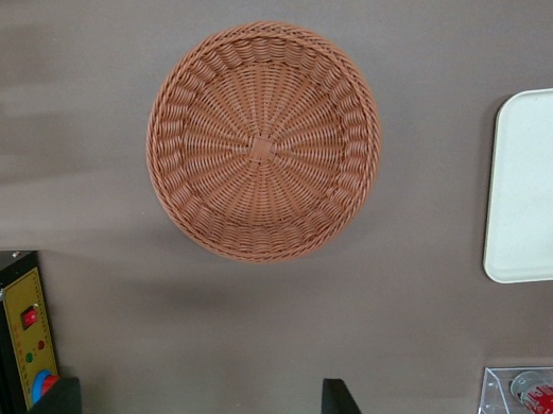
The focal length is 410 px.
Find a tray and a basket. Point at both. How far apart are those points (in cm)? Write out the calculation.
Tray: at (528, 242), depth ≈ 58.8 cm
Basket: at (264, 140), depth ≈ 54.9 cm
Difference across the image ≈ 40.5 cm
Depth difference = 58.8 - 54.9 = 3.9 cm
Total distance = sqrt(difference across the image^2 + depth difference^2) = sqrt(40.5^2 + 3.9^2) = 40.7 cm
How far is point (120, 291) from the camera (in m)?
0.64
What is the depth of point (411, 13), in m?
0.51
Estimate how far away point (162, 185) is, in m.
0.54
